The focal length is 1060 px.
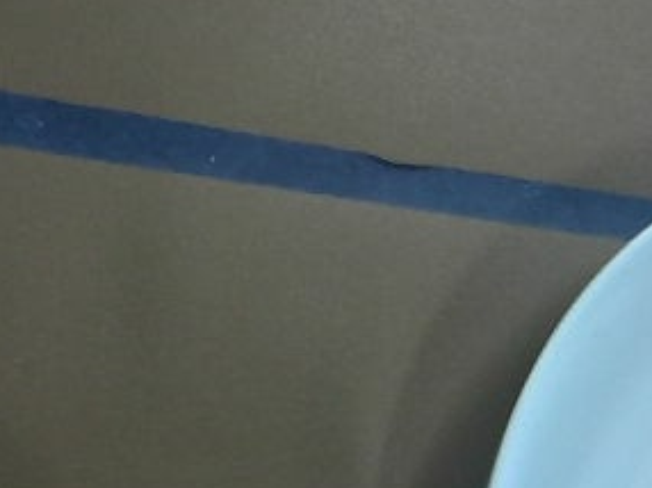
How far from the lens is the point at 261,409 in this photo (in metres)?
0.21

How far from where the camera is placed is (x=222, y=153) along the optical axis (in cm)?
21.9

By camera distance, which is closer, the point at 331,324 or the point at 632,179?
the point at 331,324

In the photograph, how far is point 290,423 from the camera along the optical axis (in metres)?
0.21

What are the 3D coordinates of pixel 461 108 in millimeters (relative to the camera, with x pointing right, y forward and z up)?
(30, 237, 30)

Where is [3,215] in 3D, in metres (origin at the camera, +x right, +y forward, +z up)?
(-0.063, 0.207, 0.006)

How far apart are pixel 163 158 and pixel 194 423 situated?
5.4cm

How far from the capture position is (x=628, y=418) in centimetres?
22.8

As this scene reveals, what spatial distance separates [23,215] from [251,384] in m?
0.06

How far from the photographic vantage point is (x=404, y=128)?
23.2 centimetres

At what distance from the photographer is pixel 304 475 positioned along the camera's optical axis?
0.21 m

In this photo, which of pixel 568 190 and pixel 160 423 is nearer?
pixel 160 423

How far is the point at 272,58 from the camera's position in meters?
0.23

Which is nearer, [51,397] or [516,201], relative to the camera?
[51,397]

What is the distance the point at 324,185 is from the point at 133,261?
4.3 cm

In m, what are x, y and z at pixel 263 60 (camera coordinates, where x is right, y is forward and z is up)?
(-0.013, 0.226, 0.039)

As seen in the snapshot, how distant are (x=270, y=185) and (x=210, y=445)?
0.177 feet

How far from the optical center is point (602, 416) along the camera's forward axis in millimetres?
224

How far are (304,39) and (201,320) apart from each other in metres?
0.07

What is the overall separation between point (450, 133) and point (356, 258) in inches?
1.44

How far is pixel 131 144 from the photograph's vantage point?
0.21m
